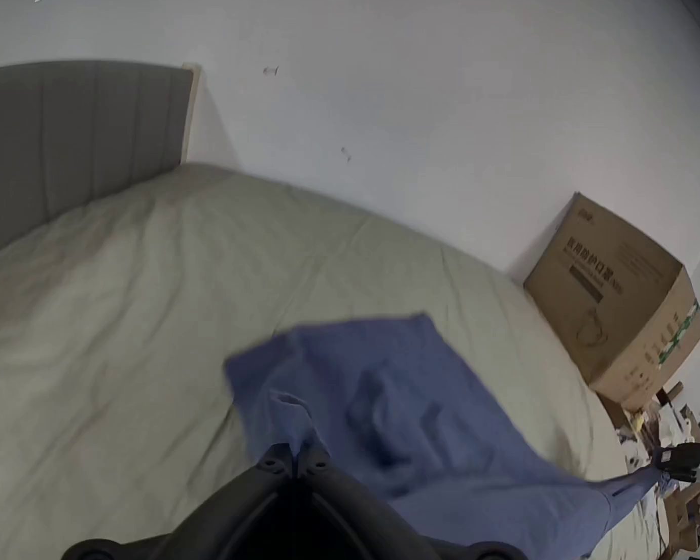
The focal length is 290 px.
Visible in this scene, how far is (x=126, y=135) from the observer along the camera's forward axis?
54.4cm

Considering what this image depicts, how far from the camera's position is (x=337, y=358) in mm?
346

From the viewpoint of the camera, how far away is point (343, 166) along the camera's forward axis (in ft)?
3.275

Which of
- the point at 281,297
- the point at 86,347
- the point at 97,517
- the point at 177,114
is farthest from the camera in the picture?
the point at 177,114

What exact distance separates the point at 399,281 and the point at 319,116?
0.664 m

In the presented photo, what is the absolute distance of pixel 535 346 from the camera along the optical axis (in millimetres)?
688

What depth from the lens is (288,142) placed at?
0.954m

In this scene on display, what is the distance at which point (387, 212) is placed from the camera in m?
1.080

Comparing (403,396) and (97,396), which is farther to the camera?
(403,396)

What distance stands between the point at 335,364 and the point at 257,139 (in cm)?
92.0

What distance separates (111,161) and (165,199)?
0.638ft

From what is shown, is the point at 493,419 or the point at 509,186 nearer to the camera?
the point at 493,419

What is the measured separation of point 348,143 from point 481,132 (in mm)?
480

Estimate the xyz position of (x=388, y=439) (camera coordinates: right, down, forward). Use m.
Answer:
(0.046, 0.162, 0.267)

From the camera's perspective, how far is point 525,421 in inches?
16.14

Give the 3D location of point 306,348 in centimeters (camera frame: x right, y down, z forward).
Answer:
(-5.2, 8.4, 34.4)

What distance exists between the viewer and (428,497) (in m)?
0.230

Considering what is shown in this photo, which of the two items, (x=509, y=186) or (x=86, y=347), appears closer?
(x=86, y=347)

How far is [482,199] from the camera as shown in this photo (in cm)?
103.0

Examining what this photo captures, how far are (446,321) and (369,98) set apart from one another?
769 mm

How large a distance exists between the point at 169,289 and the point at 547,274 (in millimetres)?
1312

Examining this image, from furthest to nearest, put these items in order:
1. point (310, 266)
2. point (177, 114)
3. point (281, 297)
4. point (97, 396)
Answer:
point (177, 114) → point (310, 266) → point (281, 297) → point (97, 396)

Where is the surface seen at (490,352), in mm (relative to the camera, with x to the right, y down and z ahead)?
(292, 137, 541)
